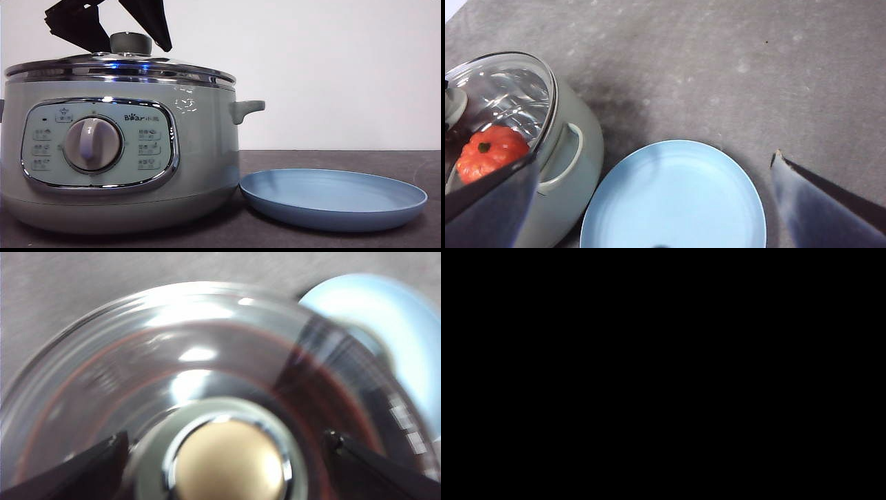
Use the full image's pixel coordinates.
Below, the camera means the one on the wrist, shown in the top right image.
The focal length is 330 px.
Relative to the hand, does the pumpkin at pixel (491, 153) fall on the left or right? Left
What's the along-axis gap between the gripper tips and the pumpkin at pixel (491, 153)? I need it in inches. Roughly 8.5 inches
